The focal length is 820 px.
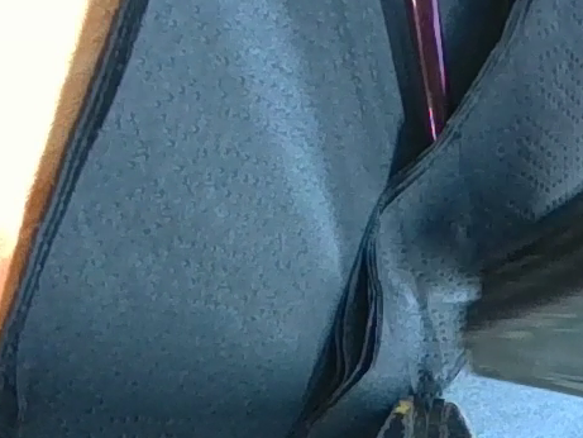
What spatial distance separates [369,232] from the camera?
0.398 ft

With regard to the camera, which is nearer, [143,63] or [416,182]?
[143,63]

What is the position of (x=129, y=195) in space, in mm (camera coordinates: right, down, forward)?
(-18, -2, 97)

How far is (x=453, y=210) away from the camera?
0.421 ft

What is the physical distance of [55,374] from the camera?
0.320 feet

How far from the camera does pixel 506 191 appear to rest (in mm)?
132

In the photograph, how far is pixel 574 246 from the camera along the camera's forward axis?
107 millimetres

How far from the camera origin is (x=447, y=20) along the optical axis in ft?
0.386

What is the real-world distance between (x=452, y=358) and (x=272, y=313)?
42mm

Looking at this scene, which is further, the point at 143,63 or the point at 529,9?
the point at 529,9

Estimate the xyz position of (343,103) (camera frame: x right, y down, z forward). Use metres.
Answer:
(0.007, -0.015, 0.112)

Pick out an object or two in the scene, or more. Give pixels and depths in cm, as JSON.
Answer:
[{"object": "napkin", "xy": [199, 233], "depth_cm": 10.4}]

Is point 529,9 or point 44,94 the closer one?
point 44,94

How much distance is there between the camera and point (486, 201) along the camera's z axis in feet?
0.431

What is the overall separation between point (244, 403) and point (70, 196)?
0.134 ft

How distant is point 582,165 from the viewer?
13.8cm

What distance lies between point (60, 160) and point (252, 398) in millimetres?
45
